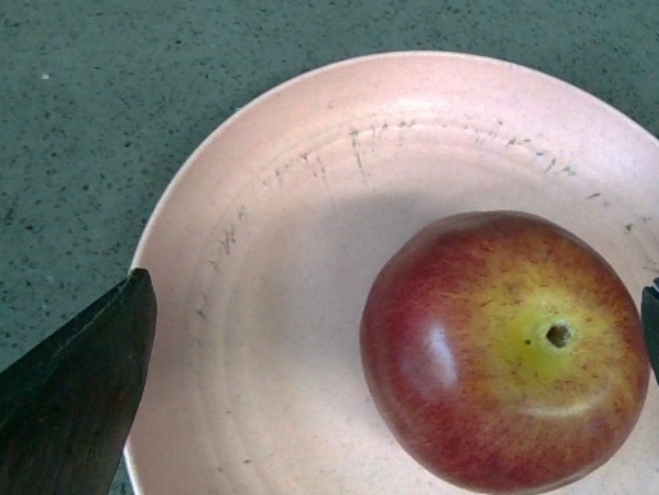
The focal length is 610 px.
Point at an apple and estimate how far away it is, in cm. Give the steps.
Position in the image: (506, 353)
Endpoints: (472, 214), (534, 492)
Apparent size = √((534 - 472)² + (492 - 214)²) = 285 px
Physical size ≈ 7.1 cm
Distance from the camera = focal length · physical size / apparent size = 610 · 7.1 / 285 = 15.2 cm
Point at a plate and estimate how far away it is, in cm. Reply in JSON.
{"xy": [264, 298], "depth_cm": 21.8}
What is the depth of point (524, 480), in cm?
14.3
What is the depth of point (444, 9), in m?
0.311
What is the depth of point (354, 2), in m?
0.307
